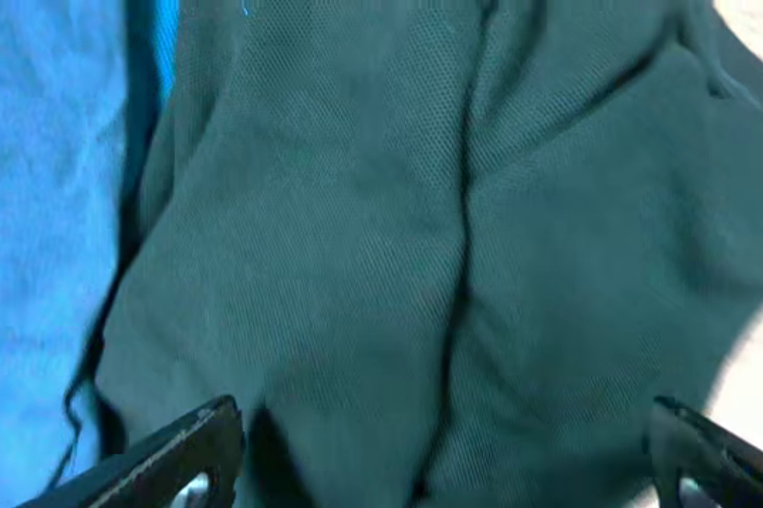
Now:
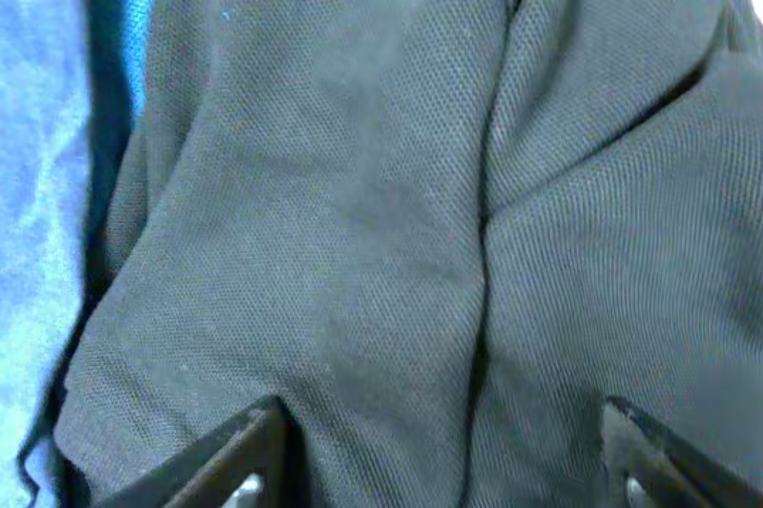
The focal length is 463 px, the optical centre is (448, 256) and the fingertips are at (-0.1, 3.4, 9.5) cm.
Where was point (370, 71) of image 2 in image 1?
[370, 60]
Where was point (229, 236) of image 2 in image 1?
[245, 203]
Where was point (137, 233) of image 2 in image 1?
[164, 202]
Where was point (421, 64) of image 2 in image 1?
[413, 54]
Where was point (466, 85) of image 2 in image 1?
[450, 71]
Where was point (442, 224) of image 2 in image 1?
[430, 189]
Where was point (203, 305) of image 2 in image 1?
[220, 263]
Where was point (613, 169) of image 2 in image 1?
[574, 144]
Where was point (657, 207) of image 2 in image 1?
[611, 173]
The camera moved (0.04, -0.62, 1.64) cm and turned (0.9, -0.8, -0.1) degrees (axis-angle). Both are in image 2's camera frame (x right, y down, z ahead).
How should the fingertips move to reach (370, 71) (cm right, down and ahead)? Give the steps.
Match in image 1: (370, 60)
Lens distortion: small, but the parallax is too slight for a reliable depth
Depth by eye ≈ 8.7 cm
Right of the camera = (x - centre x) · depth / focal length = (370 - 448) · 8.7 / 463 = -1.5 cm
Down from the camera = (y - centre y) · depth / focal length = (71 - 256) · 8.7 / 463 = -3.5 cm
From the fingertips = (right, down, depth) - fingertips = (-1.5, -3.5, 8.7) - (-0.1, 3.4, 9.5) = (-1.4, -6.9, -0.8) cm
Between the fingers? no
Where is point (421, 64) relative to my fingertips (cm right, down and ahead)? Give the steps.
Match in image 1: (413, 54)
Lens distortion: small
Without the rotation = (413, 54) rotated by (-0.9, 0.8, 0.1) degrees = (420, 63)
Shift in x = 420 - 421 = -1 px, too small to triangulate
Depth by eye ≈ 8.2 cm
Right of the camera = (x - centre x) · depth / focal length = (421 - 448) · 8.2 / 463 = -0.5 cm
Down from the camera = (y - centre y) · depth / focal length = (64 - 256) · 8.2 / 463 = -3.4 cm
From the fingertips = (right, down, depth) - fingertips = (-0.5, -3.4, 8.2) - (-0.1, 3.4, 9.5) = (-0.4, -6.8, -1.3) cm
Between the fingers? no
